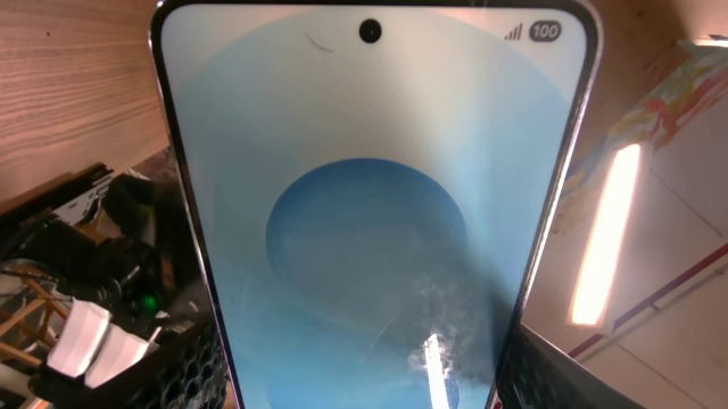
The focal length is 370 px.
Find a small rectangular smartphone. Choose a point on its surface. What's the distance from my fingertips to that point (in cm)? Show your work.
Where the fingertips would meet: pixel (361, 336), depth ~ 9.5 cm
Small rectangular smartphone: pixel (375, 117), depth ~ 6.5 cm
Ahead = object depth - fingertip depth = 6.5 - 9.5 = -3.0 cm
Right of the fingertips ~ 0.3 cm
Down from the fingertips ~ -4.9 cm
Total distance = sqrt(ahead**2 + right**2 + down**2) = sqrt((-3.0)**2 + 0.3**2 + (-4.9)**2) = 5.8 cm
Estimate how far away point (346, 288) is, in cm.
8.1
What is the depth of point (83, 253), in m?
0.461
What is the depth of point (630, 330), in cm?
178.2
